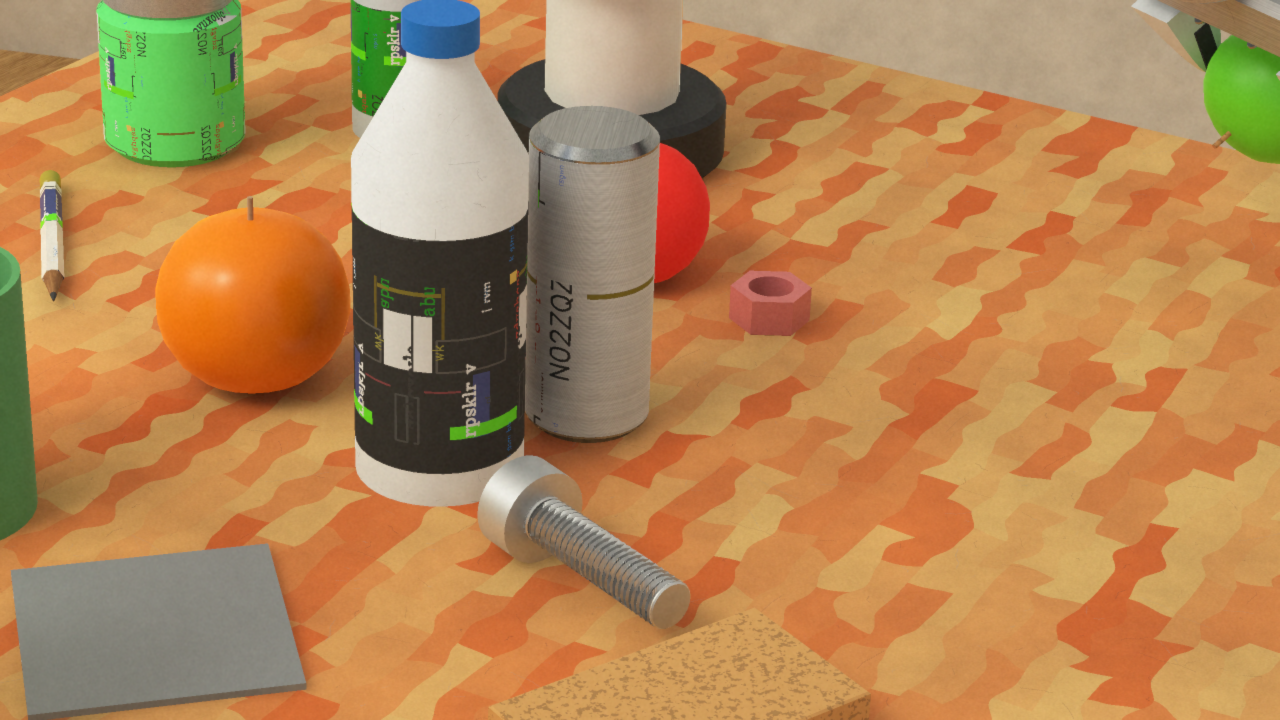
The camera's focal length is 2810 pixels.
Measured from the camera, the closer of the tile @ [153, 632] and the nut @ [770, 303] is the tile.
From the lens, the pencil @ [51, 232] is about 132.0 centimeters away.
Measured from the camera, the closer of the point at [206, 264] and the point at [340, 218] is the point at [206, 264].
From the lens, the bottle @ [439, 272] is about 107.9 centimeters away.
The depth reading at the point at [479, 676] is 102.1 centimeters.
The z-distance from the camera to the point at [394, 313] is 109.1 centimeters.
